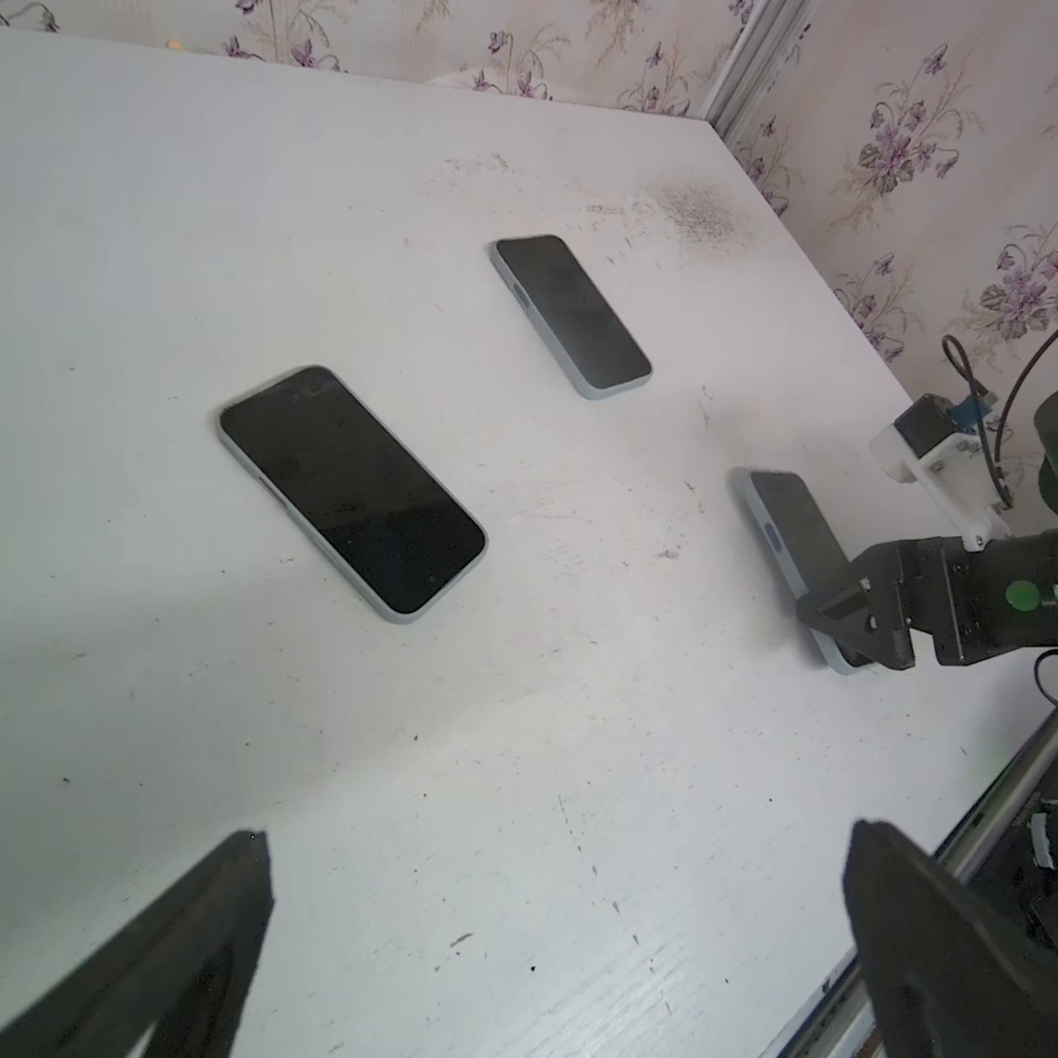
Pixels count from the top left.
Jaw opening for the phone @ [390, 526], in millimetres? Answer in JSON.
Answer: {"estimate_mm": 72}
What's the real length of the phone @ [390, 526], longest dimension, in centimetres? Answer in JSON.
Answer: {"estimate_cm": 14.9}
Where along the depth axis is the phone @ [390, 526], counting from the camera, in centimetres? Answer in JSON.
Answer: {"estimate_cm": 32.5}
